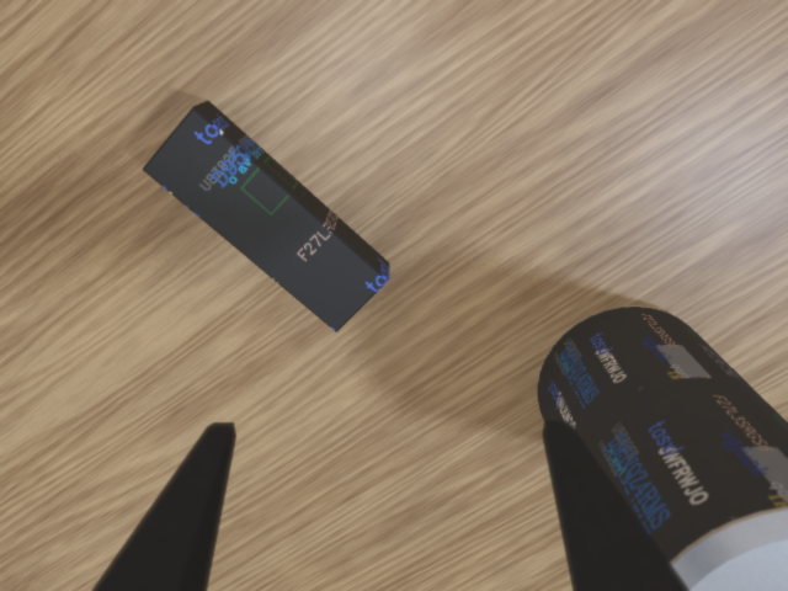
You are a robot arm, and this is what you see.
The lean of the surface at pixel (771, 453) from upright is 0°.
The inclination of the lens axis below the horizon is 69°.
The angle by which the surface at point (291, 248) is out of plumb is 90°.
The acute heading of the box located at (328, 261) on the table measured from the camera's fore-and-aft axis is 46°.
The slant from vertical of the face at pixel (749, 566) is 90°.
